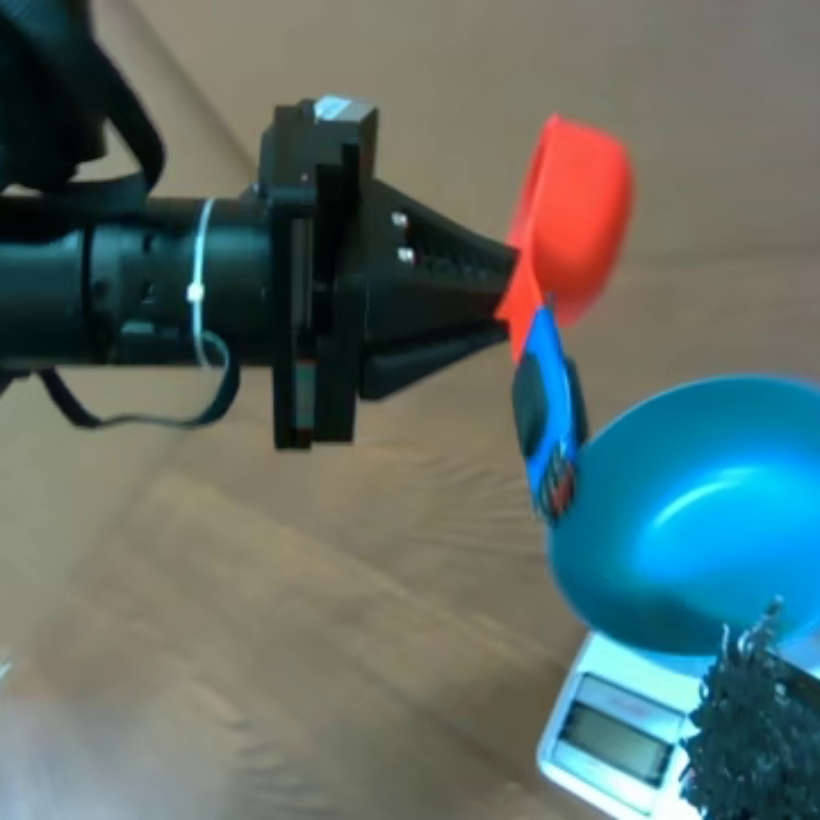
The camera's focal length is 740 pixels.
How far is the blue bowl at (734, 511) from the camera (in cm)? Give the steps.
Actual size: about 13.3 cm
Edges: (694, 382), (748, 625)
Size in the image = sqrt((748 - 694)^2 + (625 - 382)^2) = 249 px
Depth = focal length * actual size / size in the image = 740 * 13.3 / 249 = 39.5 cm
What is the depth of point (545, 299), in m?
0.203
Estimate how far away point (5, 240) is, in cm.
21.8
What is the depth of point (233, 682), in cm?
65.0
